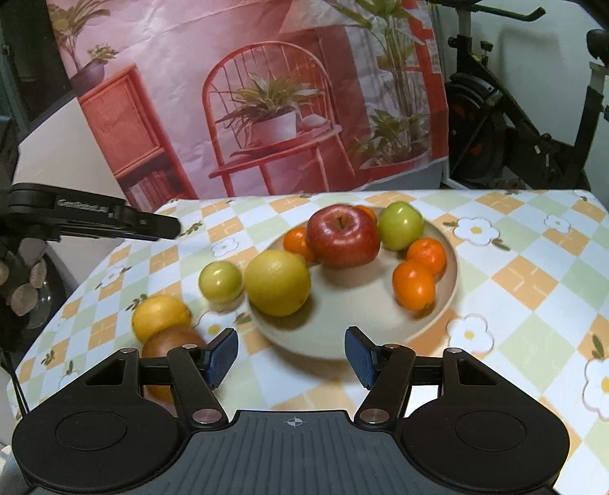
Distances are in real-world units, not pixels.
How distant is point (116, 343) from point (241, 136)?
713 mm

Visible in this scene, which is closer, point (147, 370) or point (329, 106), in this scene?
point (147, 370)

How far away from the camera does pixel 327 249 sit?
248mm

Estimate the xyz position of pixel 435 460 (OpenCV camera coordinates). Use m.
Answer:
(0.026, 0.036, 0.038)

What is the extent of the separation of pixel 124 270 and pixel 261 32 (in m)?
0.755

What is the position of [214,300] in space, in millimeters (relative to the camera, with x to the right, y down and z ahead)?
(-79, 35, 285)

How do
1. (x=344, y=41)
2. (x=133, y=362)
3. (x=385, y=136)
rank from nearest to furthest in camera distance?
1. (x=133, y=362)
2. (x=344, y=41)
3. (x=385, y=136)

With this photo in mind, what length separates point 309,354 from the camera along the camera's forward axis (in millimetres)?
193

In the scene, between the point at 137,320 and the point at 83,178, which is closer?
the point at 137,320

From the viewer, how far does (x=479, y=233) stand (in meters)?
0.266

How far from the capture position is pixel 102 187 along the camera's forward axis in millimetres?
998

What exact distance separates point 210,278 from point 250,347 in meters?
0.083

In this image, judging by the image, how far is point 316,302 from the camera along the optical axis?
0.858ft

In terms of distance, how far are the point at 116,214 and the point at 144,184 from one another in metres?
0.747

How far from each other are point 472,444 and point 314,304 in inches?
8.72

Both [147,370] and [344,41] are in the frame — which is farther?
[344,41]

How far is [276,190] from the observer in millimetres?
941

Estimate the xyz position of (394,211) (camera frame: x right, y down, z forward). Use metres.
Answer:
(0.100, -0.053, 0.261)

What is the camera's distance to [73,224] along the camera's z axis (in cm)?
14.7

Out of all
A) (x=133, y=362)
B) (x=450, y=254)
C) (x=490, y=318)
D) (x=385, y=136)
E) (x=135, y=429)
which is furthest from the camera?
(x=385, y=136)

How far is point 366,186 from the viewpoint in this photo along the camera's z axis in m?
1.037

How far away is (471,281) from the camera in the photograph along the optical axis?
0.224 metres

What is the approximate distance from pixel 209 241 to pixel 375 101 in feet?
2.673
